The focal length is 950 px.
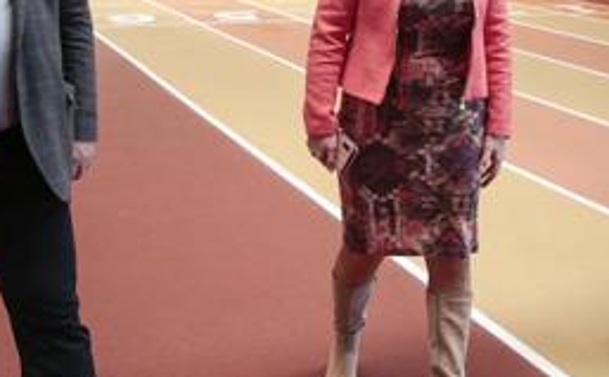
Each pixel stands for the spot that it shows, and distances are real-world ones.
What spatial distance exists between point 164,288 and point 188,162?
194cm

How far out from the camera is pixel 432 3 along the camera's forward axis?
270 cm

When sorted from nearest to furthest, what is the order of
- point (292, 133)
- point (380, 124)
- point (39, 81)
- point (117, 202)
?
1. point (39, 81)
2. point (380, 124)
3. point (117, 202)
4. point (292, 133)

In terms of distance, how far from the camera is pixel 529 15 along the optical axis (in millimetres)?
13251

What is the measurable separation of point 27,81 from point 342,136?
96 cm

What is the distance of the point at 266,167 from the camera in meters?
6.00

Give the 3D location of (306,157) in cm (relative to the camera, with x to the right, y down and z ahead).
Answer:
(2, -20, 621)

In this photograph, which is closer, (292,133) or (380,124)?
(380,124)

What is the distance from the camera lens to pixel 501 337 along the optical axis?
3.83 meters

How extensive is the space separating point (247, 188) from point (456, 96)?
2.91 m

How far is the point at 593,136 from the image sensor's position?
6878 millimetres

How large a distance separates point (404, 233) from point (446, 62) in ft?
1.75

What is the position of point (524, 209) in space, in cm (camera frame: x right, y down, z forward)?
(124, 12, 530)

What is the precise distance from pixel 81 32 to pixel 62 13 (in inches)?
2.7

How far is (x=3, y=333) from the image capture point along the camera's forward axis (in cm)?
384

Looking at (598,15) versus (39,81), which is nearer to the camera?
(39,81)

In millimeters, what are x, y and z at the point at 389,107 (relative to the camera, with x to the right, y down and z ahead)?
(255, -241, 2817)

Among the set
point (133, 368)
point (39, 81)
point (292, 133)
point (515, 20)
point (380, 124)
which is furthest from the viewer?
point (515, 20)

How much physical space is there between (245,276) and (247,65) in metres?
5.16

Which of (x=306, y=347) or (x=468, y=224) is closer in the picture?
(x=468, y=224)

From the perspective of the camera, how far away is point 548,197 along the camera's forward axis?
551 cm

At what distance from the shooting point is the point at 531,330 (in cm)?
388

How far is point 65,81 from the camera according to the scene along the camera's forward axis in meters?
2.50
